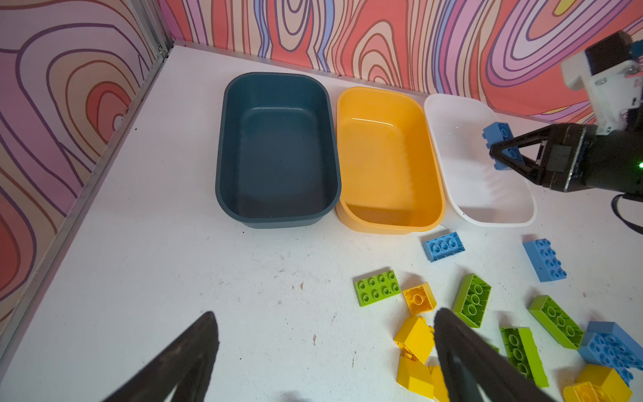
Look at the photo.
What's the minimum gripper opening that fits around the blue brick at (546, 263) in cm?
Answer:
Roughly 4.1 cm.
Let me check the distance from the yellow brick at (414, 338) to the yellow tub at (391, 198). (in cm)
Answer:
Roughly 19.7 cm.
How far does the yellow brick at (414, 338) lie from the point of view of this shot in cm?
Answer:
Roughly 28.6 cm.
